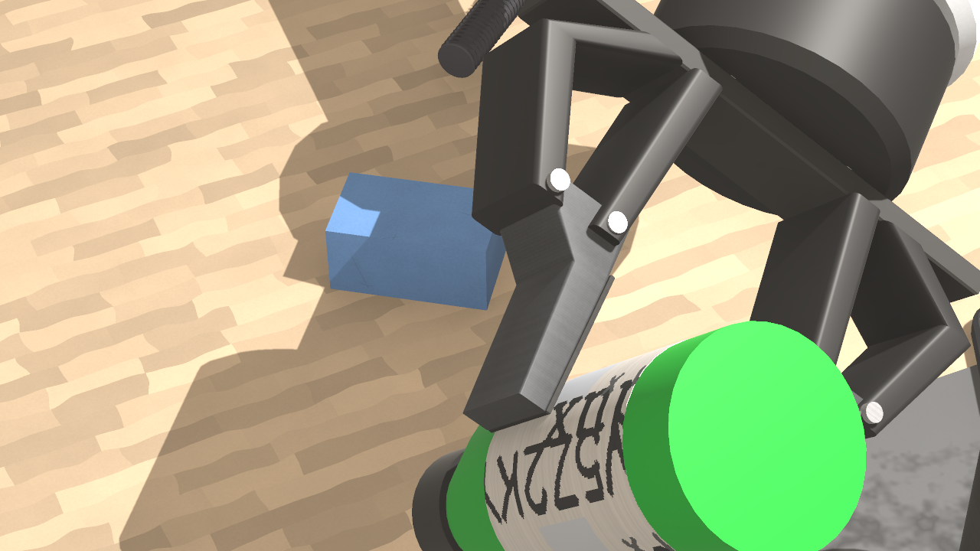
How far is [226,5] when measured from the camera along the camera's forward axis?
0.86 metres

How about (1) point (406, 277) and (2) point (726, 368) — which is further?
(1) point (406, 277)

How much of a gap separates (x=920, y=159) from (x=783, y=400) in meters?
0.41

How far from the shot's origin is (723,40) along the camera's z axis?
1.457ft

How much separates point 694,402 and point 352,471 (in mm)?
309

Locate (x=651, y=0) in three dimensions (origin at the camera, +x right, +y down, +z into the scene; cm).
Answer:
(6.5, -11.1, 85.6)

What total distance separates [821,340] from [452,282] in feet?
0.94

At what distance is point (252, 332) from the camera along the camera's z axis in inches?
28.20

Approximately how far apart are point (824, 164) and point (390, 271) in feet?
0.93

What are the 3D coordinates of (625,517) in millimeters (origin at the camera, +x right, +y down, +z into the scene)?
(25, 44, 385)

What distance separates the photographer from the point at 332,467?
26.38 inches

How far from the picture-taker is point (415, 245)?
70.9 cm

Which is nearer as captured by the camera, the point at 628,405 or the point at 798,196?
the point at 628,405

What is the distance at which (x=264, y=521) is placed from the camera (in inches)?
25.74

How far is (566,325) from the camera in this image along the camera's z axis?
41.7 centimetres

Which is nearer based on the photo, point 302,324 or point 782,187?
point 782,187

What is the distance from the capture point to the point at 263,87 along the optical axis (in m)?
0.82

